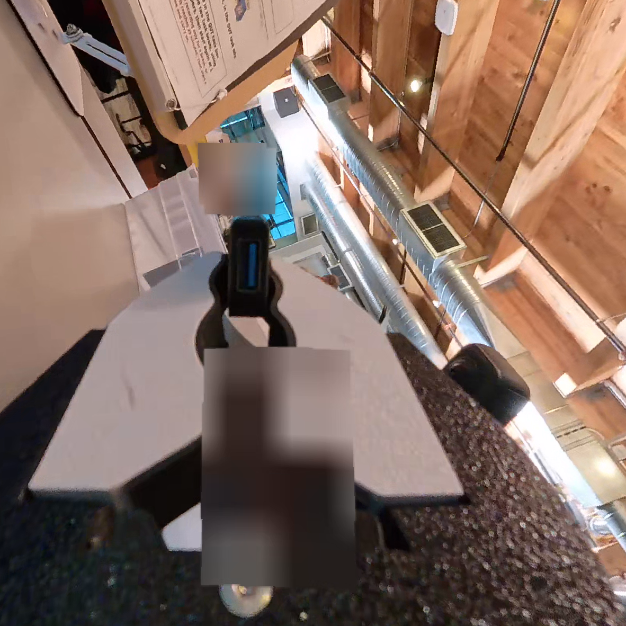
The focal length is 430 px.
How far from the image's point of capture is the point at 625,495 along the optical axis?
11.217 feet

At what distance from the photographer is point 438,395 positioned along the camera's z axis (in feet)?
0.275

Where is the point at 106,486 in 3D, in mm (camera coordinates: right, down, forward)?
(-31, 25, 60)

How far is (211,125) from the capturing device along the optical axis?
510mm

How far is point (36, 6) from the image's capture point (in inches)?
14.91

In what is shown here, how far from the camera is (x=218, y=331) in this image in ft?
0.320

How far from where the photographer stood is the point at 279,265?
11.7 cm

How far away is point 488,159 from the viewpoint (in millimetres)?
4454

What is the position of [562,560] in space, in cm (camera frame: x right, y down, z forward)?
(3.1, 3.2, 6.3)

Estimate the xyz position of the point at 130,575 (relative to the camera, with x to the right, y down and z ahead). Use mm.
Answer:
(-22, 31, 48)

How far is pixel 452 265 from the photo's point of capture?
14.161 ft

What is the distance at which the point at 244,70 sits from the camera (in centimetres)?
50.4
